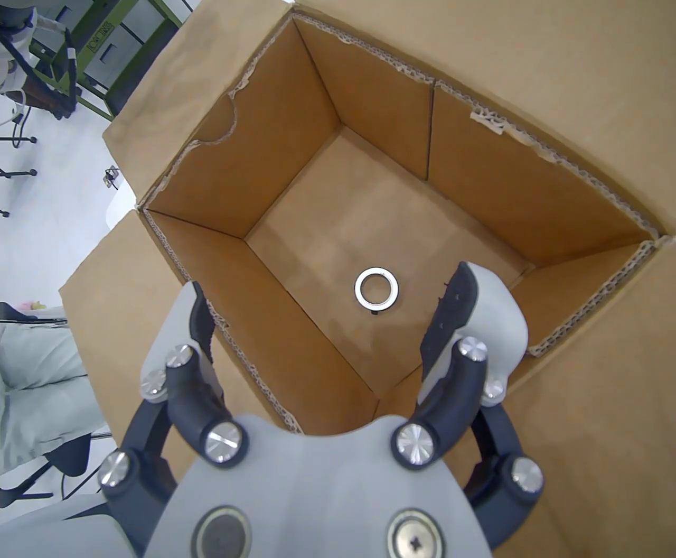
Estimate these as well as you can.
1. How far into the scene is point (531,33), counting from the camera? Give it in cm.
11.8
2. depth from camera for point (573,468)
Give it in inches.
4.1
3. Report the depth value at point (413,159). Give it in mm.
267
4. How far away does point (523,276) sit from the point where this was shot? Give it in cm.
24.9
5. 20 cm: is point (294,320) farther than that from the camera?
Yes.
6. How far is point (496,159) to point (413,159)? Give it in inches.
4.5
